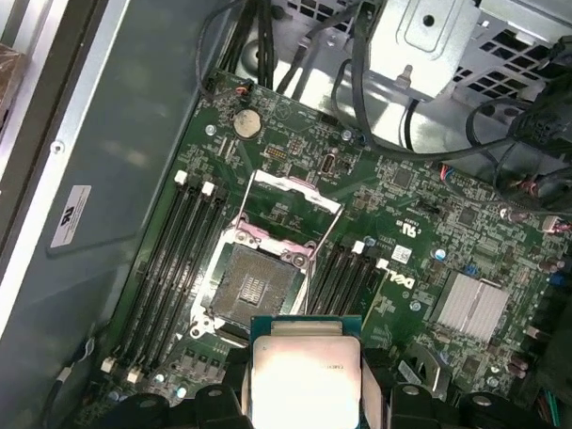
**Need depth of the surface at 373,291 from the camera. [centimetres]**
26.4 centimetres.

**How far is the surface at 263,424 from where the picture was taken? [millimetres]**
142 millimetres.

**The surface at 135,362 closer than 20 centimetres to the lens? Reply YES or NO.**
NO.

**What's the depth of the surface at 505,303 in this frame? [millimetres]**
289 millimetres.

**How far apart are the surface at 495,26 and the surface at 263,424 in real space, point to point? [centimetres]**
23.5 centimetres.

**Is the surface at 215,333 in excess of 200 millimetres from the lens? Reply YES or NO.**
YES.

